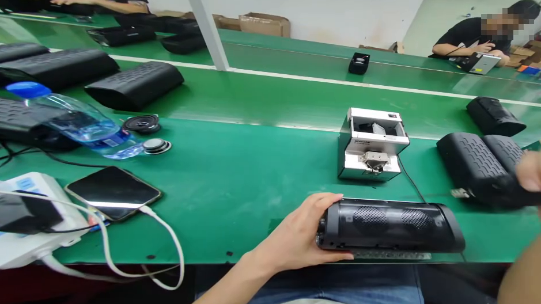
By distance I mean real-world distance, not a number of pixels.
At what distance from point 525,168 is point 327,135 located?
1.445ft

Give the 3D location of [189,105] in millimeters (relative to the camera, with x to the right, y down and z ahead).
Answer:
(-265, -220, 739)

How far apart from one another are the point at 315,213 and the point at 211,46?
858 millimetres

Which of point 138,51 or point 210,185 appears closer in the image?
point 210,185

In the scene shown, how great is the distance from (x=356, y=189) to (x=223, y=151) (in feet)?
1.139

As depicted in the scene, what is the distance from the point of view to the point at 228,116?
0.641 m

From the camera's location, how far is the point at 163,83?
702 millimetres

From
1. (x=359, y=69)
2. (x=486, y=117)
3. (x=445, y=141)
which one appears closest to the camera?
(x=445, y=141)

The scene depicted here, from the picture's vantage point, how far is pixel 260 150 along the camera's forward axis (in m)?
0.504

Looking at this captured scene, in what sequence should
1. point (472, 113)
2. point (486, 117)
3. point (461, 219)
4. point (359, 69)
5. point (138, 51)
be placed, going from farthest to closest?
point (138, 51)
point (359, 69)
point (472, 113)
point (486, 117)
point (461, 219)

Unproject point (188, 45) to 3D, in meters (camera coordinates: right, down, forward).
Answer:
(-0.368, -0.669, 0.941)

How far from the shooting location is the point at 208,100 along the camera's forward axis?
0.776 meters

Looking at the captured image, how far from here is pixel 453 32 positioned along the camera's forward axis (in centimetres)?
90.4

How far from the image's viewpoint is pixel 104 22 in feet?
4.949

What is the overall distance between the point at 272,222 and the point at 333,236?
0.143 meters

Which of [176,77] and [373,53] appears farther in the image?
[373,53]

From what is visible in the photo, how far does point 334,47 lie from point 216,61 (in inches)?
34.94

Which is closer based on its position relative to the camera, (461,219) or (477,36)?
(461,219)

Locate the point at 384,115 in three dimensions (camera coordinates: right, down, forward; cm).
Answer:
(26.4, -11.2, 36.2)

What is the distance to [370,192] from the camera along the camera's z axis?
1.276 ft

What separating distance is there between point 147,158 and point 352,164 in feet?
1.568

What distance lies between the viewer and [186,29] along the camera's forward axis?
112.0 centimetres

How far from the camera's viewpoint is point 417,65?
42.38 inches
